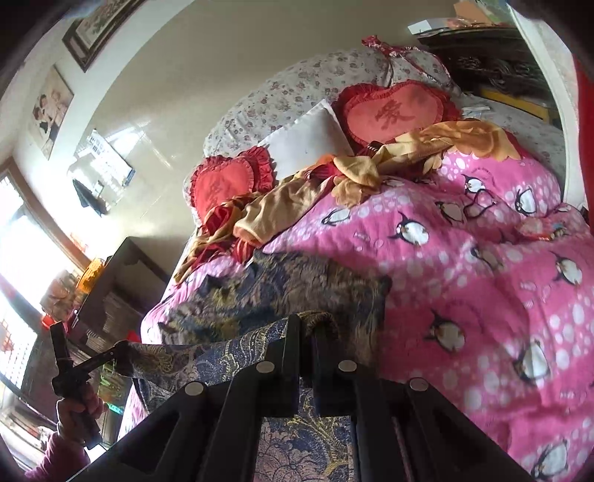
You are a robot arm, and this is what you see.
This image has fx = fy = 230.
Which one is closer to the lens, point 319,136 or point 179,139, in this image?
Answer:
Point 319,136.
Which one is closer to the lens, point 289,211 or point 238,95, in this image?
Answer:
Point 289,211.
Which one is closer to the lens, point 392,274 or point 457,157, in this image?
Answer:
Point 392,274.
